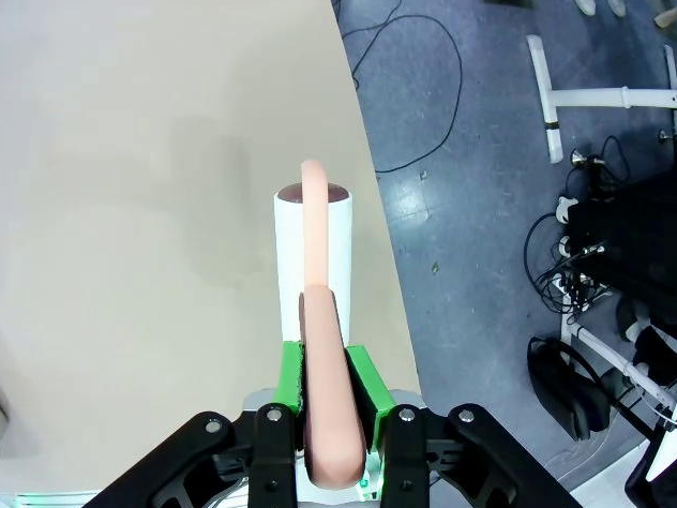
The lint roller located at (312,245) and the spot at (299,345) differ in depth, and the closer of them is the spot at (299,345).
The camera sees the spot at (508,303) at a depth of one hundred thirty-eight centimetres.
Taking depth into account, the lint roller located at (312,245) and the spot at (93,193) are twenty-three centimetres apart.
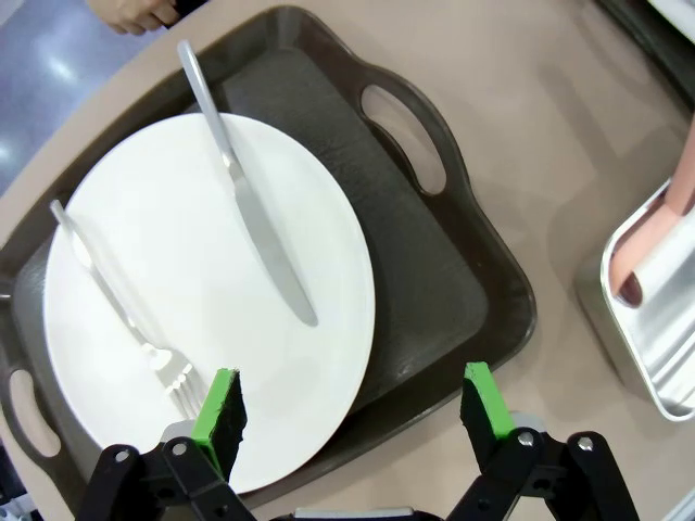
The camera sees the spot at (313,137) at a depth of twenty-five centimetres.
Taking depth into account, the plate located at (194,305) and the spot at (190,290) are one centimetre apart.
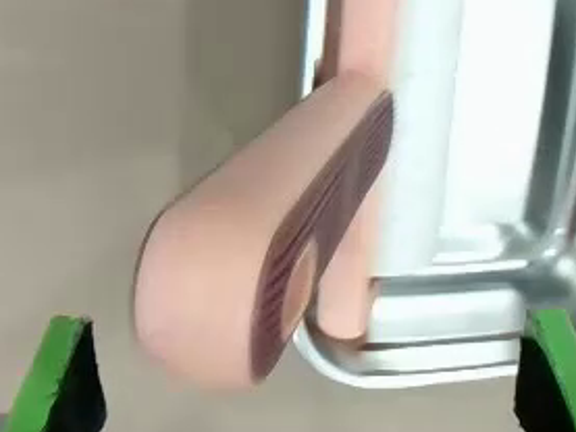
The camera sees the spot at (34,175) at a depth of twenty-three centimetres.
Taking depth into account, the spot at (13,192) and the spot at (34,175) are one centimetre apart.
